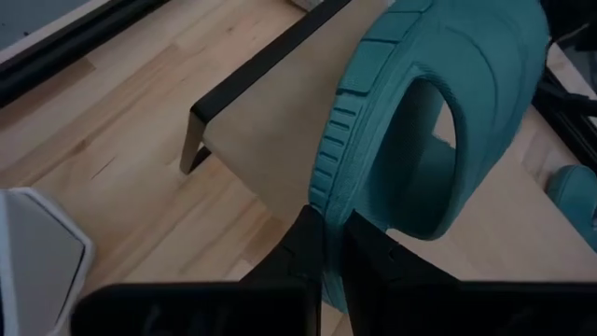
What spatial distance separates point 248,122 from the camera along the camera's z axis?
0.198 m

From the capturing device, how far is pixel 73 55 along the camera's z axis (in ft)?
0.953

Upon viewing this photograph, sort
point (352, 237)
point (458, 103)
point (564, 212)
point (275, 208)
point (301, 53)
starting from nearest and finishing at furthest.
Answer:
point (352, 237)
point (458, 103)
point (275, 208)
point (301, 53)
point (564, 212)

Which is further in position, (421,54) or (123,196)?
(123,196)

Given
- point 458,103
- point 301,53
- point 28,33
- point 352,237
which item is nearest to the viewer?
point 352,237

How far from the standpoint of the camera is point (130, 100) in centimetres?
30.5

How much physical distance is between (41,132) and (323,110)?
0.847 ft

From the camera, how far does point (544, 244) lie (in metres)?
0.275

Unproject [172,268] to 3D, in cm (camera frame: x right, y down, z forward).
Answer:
(-12.5, 9.4, 29.1)

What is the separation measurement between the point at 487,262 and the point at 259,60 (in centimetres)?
23.8

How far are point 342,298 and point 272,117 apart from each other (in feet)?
0.439

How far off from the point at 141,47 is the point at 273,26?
16.0 centimetres

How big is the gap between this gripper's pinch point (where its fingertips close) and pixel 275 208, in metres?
0.088

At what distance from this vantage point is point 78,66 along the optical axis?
0.295 metres

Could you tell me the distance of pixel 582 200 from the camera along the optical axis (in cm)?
50.6

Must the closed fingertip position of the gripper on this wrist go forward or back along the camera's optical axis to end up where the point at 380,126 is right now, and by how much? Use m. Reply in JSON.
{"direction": "back", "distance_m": 0.021}

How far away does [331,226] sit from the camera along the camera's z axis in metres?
0.093

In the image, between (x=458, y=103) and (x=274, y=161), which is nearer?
(x=458, y=103)

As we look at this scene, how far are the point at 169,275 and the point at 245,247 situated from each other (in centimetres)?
7.8

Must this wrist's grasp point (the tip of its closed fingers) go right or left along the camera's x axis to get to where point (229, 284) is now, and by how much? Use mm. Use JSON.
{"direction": "left", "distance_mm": 19}

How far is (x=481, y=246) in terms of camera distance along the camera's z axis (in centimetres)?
24.9

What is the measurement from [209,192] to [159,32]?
0.609 feet

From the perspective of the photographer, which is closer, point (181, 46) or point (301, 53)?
point (301, 53)

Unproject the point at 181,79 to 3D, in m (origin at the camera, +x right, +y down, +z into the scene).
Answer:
(-0.130, -0.100, 0.328)

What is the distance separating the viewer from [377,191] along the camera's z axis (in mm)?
149

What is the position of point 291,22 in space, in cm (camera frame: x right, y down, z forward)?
(-1.2, -19.6, 39.6)

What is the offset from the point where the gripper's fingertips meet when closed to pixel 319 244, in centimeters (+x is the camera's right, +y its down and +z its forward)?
(-0.5, -0.1, -3.3)
